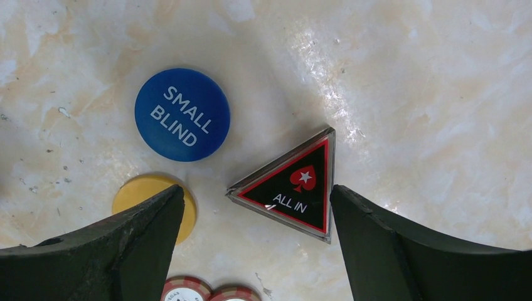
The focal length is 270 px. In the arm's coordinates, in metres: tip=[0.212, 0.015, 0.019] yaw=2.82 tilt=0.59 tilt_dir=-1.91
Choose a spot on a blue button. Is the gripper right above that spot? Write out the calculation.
Blue button: at (182, 106)
Where the gripper would land: (259, 187)
Offset right in the picture ≈ -0.039 m
Offset up in the picture ≈ 0.045 m
Picture right, in the arm's axes = (cos(yaw), sin(yaw)) = (cos(2.82), sin(2.82)) = (-0.949, 0.316)
Picture up, in the arm's axes = (-sin(yaw), cos(yaw)) = (-0.316, -0.949)
Move = offset right * picture right + offset up * picture up = -0.039 * (-0.949, 0.316) + 0.045 * (-0.316, -0.949) = (0.023, -0.055) m
Goal = tip + move = (0.212, 0.015) + (0.023, -0.055) = (0.235, -0.040) m
Distance to move = sqrt(0.023^2 + (-0.055)^2) = 0.060 m
Lined up (within 0.02 m)? 0.060 >= 0.02, so no
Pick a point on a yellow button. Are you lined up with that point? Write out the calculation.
Yellow button: at (145, 185)
Where the gripper would land: (259, 187)
Offset right in the picture ≈ -0.064 m
Offset up in the picture ≈ 0.001 m
Picture right, in the arm's axes = (cos(yaw), sin(yaw)) = (cos(2.82), sin(2.82)) = (-0.949, 0.316)
Picture up, in the arm's axes = (-sin(yaw), cos(yaw)) = (-0.316, -0.949)
Move = offset right * picture right + offset up * picture up = -0.064 * (-0.949, 0.316) + 0.001 * (-0.316, -0.949) = (0.060, -0.021) m
Goal = tip + move = (0.212, 0.015) + (0.060, -0.021) = (0.272, -0.006) m
Distance to move = sqrt(0.060^2 + (-0.021)^2) = 0.064 m
Lined up (within 0.02 m)? 0.064 >= 0.02, so no
